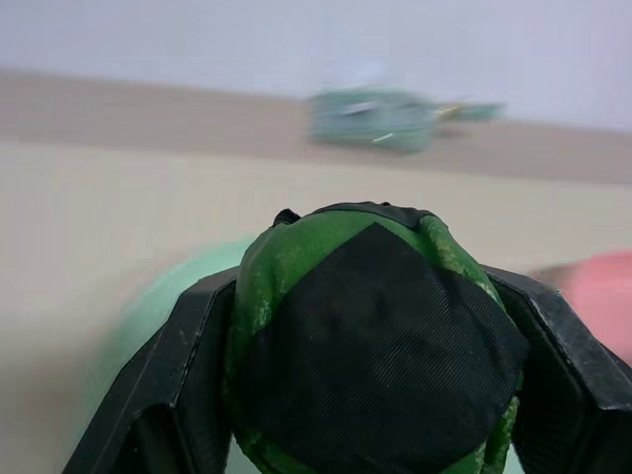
The range from the camera to the spot at pixel (139, 377) is 6.1 centimeters.
The camera sees the spot at pixel (165, 376) at a depth of 6.1 centimeters.
Taking depth into account, the spot at pixel (165, 376) and the spot at pixel (239, 380) are 1.2 centimeters apart.
The direct distance between the spot at pixel (221, 432) and the spot at pixel (235, 339) works out to 1.7 centimeters.
The camera sees the spot at pixel (221, 432) at a depth of 7.1 centimeters.
